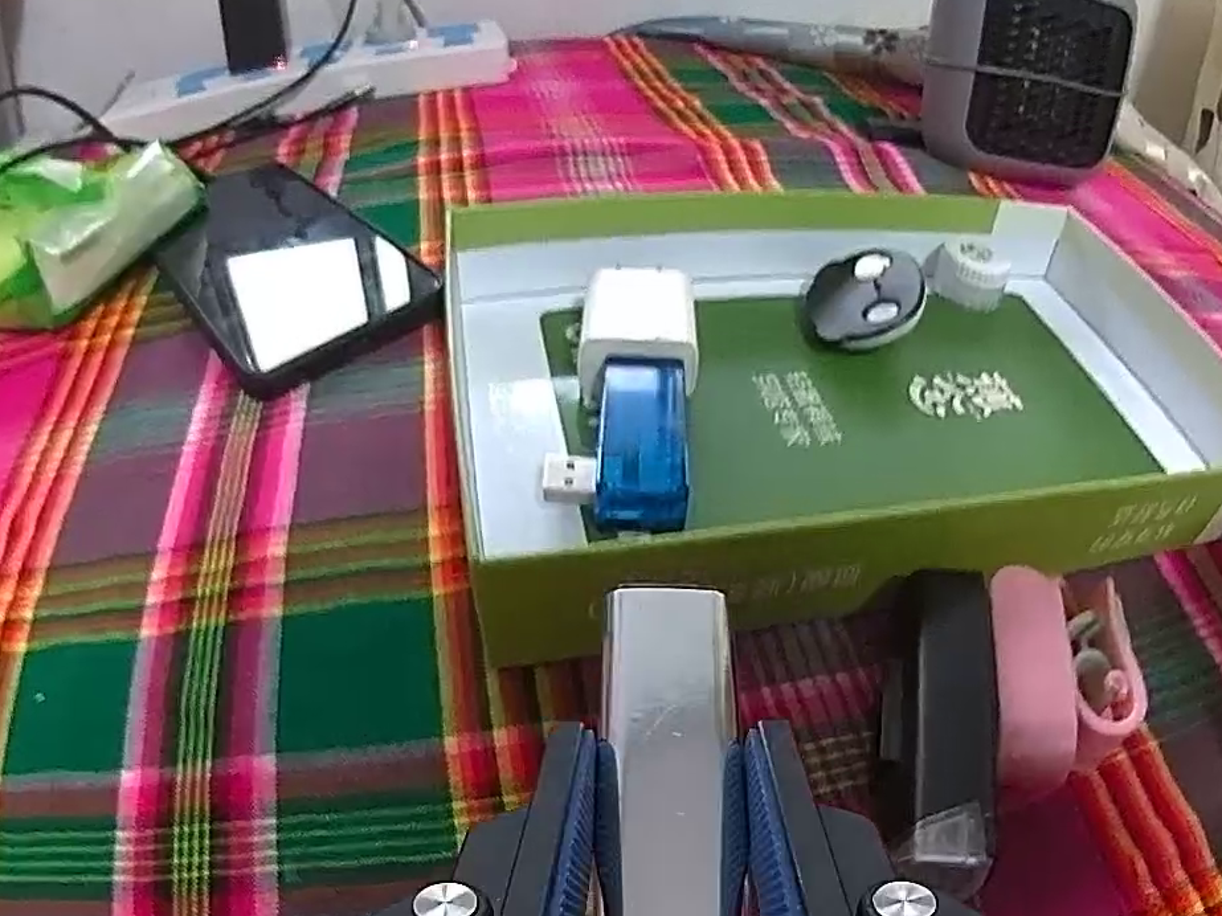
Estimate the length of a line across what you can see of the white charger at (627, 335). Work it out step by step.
Real size ~ 3.2 cm
Endpoints: (579, 338), (697, 333)
Size in pixels = sqrt((697 - 579)**2 + (338 - 333)**2) = 118 px
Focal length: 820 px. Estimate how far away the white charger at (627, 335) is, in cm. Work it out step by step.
Depth = focal length * real size / size in pixels = 820 * 3.2 / 118 = 22.2 cm
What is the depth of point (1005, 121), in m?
0.346
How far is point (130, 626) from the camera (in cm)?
16.7
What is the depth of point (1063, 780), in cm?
14.5
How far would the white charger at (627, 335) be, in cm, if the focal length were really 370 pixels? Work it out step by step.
Depth = focal length * real size / size in pixels = 370 * 3.2 / 118 = 10.0 cm
